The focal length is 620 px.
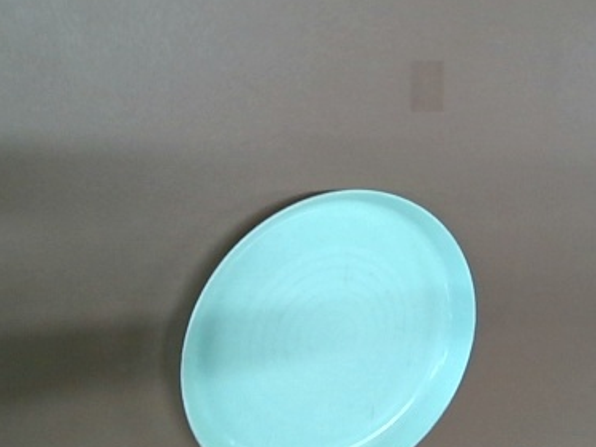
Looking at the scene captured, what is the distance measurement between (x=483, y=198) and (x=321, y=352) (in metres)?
0.140

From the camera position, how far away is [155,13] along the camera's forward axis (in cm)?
28.7

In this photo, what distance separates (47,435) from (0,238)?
0.099 m

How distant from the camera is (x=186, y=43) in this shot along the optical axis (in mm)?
295

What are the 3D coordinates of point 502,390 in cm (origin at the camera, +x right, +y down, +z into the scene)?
(14.8, 12.1, 43.1)

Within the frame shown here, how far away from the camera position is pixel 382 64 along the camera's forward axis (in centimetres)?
33.6

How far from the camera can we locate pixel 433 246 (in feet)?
1.213

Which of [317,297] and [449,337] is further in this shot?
[449,337]

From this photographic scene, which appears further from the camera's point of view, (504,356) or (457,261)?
(504,356)

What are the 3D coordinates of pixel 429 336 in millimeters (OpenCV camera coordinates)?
(84, 72, 389)

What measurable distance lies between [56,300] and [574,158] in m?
0.330

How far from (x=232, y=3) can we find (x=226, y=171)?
0.262ft

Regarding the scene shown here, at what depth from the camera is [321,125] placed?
0.331m

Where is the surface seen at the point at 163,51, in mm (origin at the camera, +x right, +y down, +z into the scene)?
(-60, -78, 292)

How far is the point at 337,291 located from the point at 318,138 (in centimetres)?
8.8

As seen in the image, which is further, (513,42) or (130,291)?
(513,42)

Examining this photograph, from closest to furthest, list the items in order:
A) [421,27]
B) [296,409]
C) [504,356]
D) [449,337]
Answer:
1. [421,27]
2. [296,409]
3. [449,337]
4. [504,356]

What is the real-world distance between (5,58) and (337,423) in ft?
0.859

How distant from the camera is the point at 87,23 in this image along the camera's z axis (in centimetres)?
27.8

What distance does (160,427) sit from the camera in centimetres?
33.3

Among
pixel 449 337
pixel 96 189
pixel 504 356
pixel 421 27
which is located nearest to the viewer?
pixel 96 189

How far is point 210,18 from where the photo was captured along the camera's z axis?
297 millimetres

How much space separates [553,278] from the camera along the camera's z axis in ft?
1.400
